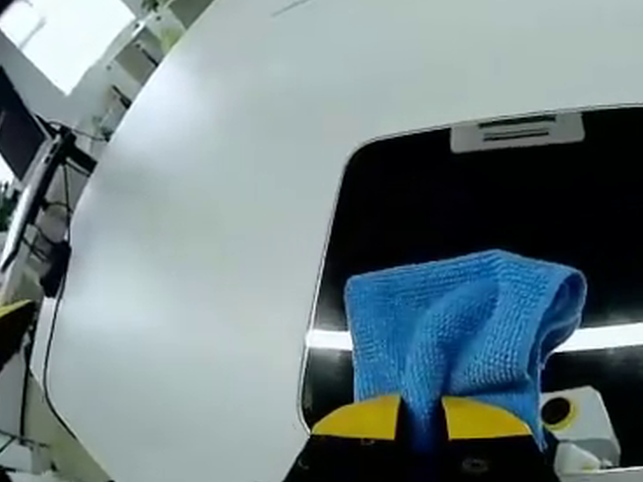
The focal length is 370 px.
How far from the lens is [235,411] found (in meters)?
0.187

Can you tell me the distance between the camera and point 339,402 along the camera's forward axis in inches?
6.05

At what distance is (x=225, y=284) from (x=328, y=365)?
0.099m

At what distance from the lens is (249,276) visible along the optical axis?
0.224 metres

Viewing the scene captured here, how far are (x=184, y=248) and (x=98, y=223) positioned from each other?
0.930 feet

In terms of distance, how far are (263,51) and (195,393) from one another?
35.8 cm

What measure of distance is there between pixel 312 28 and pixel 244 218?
9.13 inches

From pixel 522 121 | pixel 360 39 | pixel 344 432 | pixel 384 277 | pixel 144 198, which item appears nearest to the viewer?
pixel 344 432

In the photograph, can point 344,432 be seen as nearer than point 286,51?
Yes

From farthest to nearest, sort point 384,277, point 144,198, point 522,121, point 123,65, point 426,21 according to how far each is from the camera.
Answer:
point 123,65 > point 144,198 > point 426,21 > point 522,121 > point 384,277

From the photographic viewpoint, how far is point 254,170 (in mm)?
271

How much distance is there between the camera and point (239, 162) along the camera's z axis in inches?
11.41

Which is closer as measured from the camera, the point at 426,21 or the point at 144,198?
the point at 426,21

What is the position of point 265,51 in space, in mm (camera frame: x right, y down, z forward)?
(-74, -214, 384)

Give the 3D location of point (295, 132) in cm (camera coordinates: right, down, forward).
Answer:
(-2.1, -7.9, 26.5)

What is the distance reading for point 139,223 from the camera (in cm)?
36.1

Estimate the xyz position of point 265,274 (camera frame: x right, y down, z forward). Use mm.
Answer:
(-33, 19, 217)

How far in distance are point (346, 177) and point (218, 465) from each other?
0.603 feet

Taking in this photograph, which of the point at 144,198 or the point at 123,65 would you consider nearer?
the point at 144,198

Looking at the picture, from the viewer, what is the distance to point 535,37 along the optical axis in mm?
184

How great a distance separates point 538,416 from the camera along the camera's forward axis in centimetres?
9.3

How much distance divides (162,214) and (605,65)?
1.220ft

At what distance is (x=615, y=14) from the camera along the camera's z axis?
15.5 centimetres
